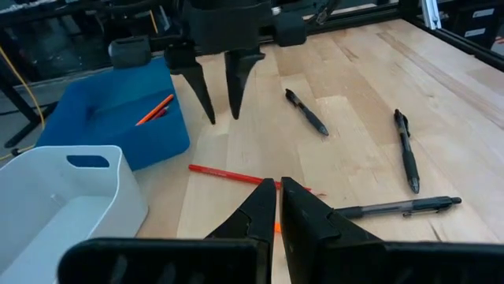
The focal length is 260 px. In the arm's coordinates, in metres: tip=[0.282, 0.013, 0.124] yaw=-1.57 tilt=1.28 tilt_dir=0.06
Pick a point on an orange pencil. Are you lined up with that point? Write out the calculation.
Orange pencil: pixel (165, 101)
Going straight down, the gripper lands: below the picture
Error right in the picture: about -0.200 m
Error up in the picture: about 0.349 m
Picture right, in the arm's axes = (cos(yaw), sin(yaw)) = (cos(-1.57), sin(-1.57)) = (0.001, -1.000)
Picture up, in the arm's axes = (-sin(yaw), cos(yaw)) = (1.000, 0.001)
Move = error right * picture right + error up * picture up = -0.200 * (0.001, -1.000) + 0.349 * (1.000, 0.001) = (0.349, 0.200) m
New position = tip + move = (0.282, 0.013) + (0.349, 0.200) = (0.631, 0.213) m
Distance to move = sqrt(0.349^2 + 0.200^2) = 0.402 m
Lined up (within 0.02 m)? 0.402 >= 0.02, so no
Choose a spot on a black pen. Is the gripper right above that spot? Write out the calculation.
Black pen: pixel (316, 122)
Going straight down, the gripper lands: below the picture
Error right in the picture: about 0.053 m
Error up in the picture: about 0.223 m
Picture right, in the arm's axes = (cos(yaw), sin(yaw)) = (cos(-1.57), sin(-1.57)) = (0.001, -1.000)
Picture up, in the arm's axes = (-sin(yaw), cos(yaw)) = (1.000, 0.001)
Move = error right * picture right + error up * picture up = 0.053 * (0.001, -1.000) + 0.223 * (1.000, 0.001) = (0.223, -0.053) m
New position = tip + move = (0.282, 0.013) + (0.223, -0.053) = (0.505, -0.040) m
Distance to move = sqrt(0.223^2 + (-0.053)^2) = 0.229 m
Lined up (within 0.02 m)? 0.229 >= 0.02, so no
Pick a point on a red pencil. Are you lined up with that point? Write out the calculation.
Red pencil: pixel (194, 168)
Going straight down, the gripper lands: below the picture
Error right in the picture: about -0.112 m
Error up in the picture: about 0.167 m
Picture right, in the arm's axes = (cos(yaw), sin(yaw)) = (cos(-1.57), sin(-1.57)) = (0.001, -1.000)
Picture up, in the arm's axes = (-sin(yaw), cos(yaw)) = (1.000, 0.001)
Move = error right * picture right + error up * picture up = -0.112 * (0.001, -1.000) + 0.167 * (1.000, 0.001) = (0.167, 0.112) m
New position = tip + move = (0.282, 0.013) + (0.167, 0.112) = (0.449, 0.125) m
Distance to move = sqrt(0.167^2 + 0.112^2) = 0.201 m
Lined up (within 0.02 m)? 0.201 >= 0.02, so no
